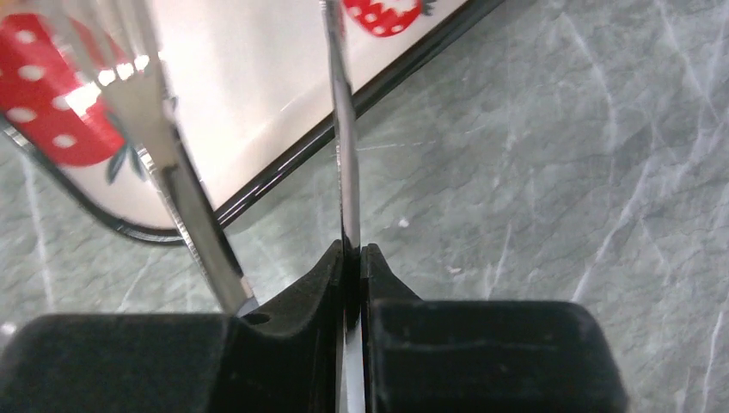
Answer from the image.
Query: Less than 9.5 cm from the camera: is that where the spot at pixel [287, 119] is? Reply YES or NO.
Result: NO
Query: Need depth of the tray at [259, 86] from the camera. Tell me briefly.
Result: 16.1 cm from the camera.
Query: Could you tell me how far apart the spot at pixel [311, 151] and the tray at [259, 86] really are? Tell me briefly.
Result: Close to 3.7 cm.
Query: What depth does the camera see the spot at pixel [686, 194] at? Tell me briefly.
Result: Looks like 17.4 cm.
Query: What's the camera's distance to the spot at pixel [311, 151]? Tell me briefly.
Result: 15.9 cm or so.
Query: what is distance of the spot at pixel [616, 104] to the camera
Tell me briefly.
Result: The camera is 16.4 cm from the spot at pixel [616, 104].
Query: how far away is the spot at pixel [393, 138] from the spot at pixel [686, 194]
Tell me briefly.
Result: They're about 14.1 cm apart.
Query: How far from the spot at pixel [557, 130] is the spot at pixel [287, 119]? Tell me briefly.
Result: Roughly 12.1 cm in a straight line.
